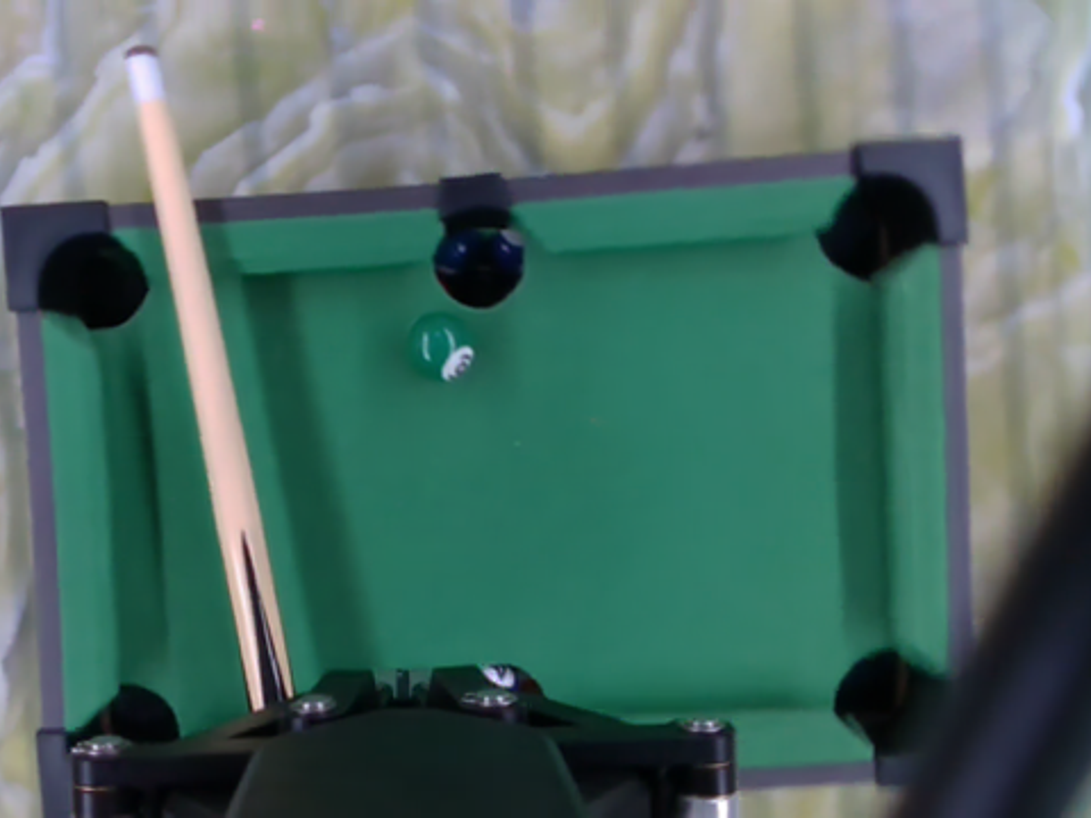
Prompt: How much is the width of the green ball at [439, 344]? A rough figure will do.
Response: 23 millimeters, roughly.

Prompt: I want to know how far the green ball at [439, 344] is from the wooden cue stick at [207, 364]. A rough figure will do.
Response: Best guess: 84 millimeters.

